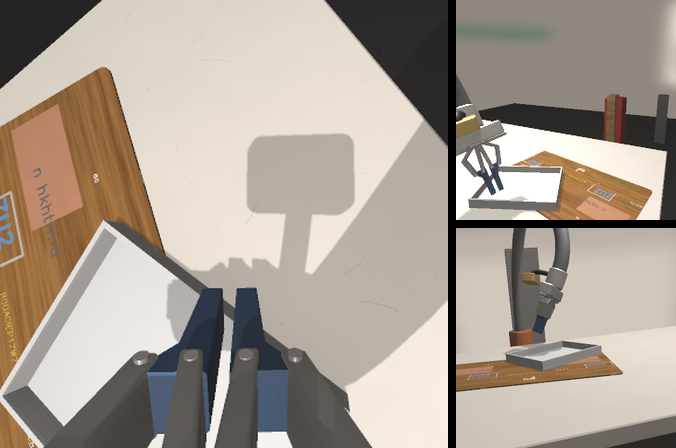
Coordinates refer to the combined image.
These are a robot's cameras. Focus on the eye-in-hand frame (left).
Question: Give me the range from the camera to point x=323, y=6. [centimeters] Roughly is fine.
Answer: about 20 cm

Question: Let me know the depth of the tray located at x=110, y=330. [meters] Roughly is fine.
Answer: about 0.23 m

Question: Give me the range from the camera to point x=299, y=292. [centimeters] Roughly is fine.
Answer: about 19 cm

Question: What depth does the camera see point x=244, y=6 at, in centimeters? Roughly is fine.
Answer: about 22 cm

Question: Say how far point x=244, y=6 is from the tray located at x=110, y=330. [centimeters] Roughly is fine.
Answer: about 27 cm

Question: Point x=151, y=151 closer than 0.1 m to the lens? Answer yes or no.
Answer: no

